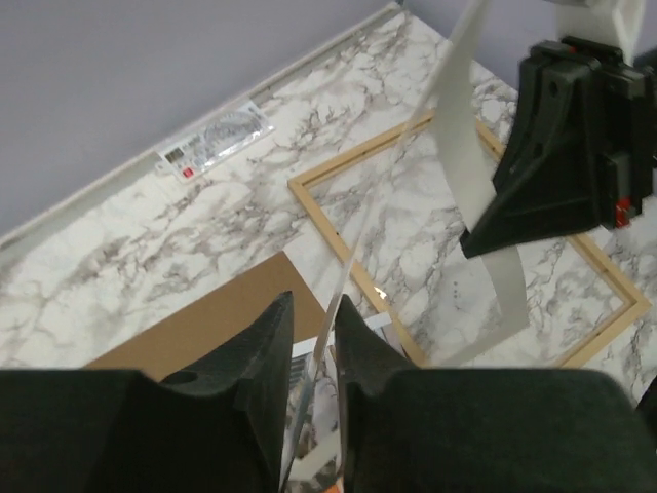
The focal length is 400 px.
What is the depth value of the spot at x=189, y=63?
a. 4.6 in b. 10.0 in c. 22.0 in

c. 22.0 in

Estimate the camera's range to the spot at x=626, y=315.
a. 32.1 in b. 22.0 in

b. 22.0 in

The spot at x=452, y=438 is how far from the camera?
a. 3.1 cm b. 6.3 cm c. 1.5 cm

a. 3.1 cm

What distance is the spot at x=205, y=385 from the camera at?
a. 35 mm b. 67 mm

b. 67 mm

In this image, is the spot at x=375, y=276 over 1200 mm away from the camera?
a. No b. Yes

a. No

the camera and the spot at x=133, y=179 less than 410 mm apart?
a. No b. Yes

a. No

